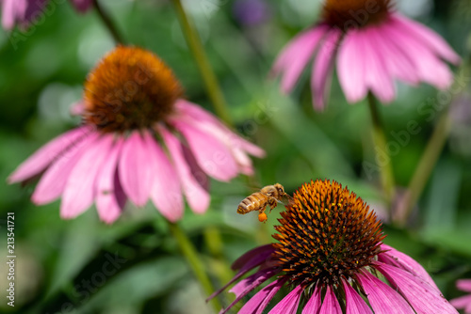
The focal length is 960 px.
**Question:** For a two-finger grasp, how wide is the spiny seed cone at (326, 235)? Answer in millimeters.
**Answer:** Approximately 26 mm.

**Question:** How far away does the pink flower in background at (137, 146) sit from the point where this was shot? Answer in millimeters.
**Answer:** Approximately 282 mm.

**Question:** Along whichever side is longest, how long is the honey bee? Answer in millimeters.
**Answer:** Approximately 14 mm.

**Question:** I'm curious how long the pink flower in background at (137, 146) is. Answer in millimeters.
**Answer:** Approximately 75 mm.

